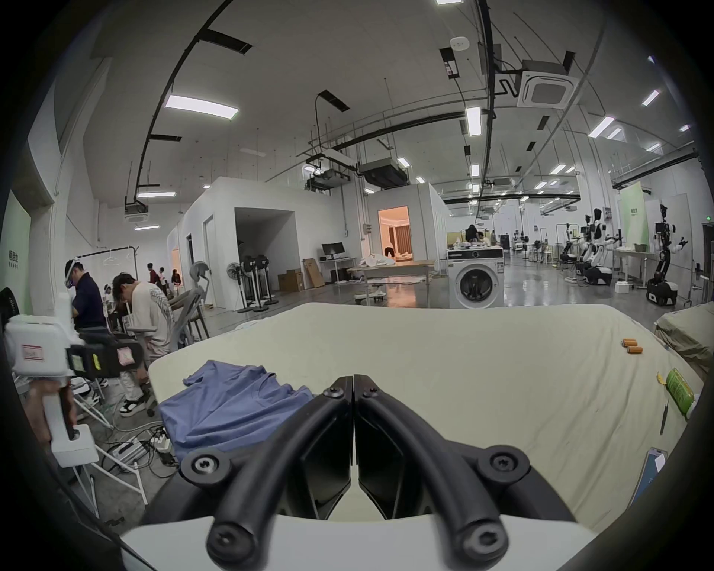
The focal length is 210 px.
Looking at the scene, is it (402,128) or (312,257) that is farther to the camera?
(312,257)

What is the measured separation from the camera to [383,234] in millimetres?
7797

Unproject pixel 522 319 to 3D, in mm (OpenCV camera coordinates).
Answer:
(726, 147, 741)

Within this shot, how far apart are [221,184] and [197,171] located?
512.7 cm

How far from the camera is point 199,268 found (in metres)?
1.313

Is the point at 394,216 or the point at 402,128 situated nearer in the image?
the point at 402,128

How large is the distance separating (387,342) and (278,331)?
55.3 cm

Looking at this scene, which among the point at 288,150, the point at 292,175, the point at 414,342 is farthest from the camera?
the point at 292,175

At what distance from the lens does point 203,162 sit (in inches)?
233.01

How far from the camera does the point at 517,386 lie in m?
0.382

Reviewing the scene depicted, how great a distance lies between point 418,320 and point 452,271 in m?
1.341

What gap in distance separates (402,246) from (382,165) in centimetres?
325.7

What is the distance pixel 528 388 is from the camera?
0.358m

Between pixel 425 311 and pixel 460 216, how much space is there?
8872 mm

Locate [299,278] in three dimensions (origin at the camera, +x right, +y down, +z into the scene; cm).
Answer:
(-167.7, -22.4, 593.0)

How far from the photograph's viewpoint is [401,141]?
700.0cm

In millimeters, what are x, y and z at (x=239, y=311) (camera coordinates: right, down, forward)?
(-2583, 553, 4146)

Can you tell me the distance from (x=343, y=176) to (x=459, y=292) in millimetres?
5920

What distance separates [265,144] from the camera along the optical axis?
6130 mm

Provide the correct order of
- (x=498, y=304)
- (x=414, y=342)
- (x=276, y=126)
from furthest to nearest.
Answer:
1. (x=276, y=126)
2. (x=498, y=304)
3. (x=414, y=342)

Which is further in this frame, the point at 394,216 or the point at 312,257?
the point at 394,216

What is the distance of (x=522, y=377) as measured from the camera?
1.328 feet

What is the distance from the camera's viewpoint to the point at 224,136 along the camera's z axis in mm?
4904
